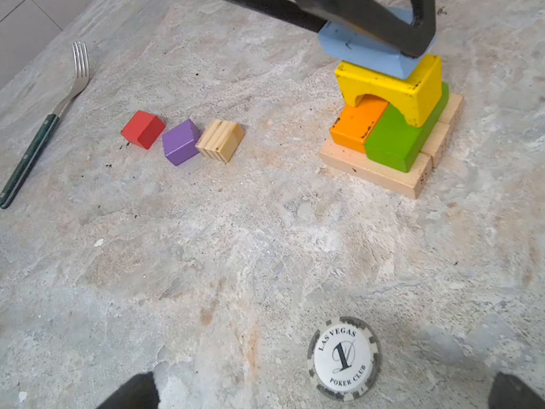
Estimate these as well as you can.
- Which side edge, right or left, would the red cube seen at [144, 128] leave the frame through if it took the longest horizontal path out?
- Right.
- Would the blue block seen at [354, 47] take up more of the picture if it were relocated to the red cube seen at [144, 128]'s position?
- No.
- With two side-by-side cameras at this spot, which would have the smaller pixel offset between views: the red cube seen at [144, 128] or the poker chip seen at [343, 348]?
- The red cube.
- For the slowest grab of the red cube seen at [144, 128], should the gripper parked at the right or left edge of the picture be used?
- Right.
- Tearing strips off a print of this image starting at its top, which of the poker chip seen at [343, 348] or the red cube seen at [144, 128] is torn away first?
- The red cube.
